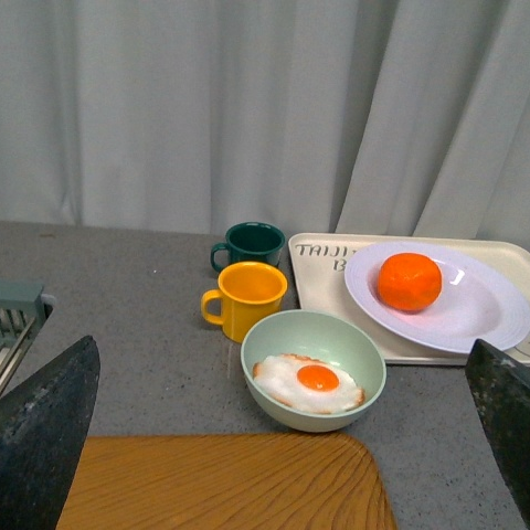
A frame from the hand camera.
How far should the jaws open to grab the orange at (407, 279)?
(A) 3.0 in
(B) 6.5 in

(A) 3.0 in

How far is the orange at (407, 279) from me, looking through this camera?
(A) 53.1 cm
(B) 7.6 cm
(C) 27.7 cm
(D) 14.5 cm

(A) 53.1 cm

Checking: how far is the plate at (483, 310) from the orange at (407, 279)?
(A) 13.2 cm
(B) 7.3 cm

(A) 13.2 cm

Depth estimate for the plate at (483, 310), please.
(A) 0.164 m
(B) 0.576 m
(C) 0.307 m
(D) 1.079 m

(B) 0.576 m

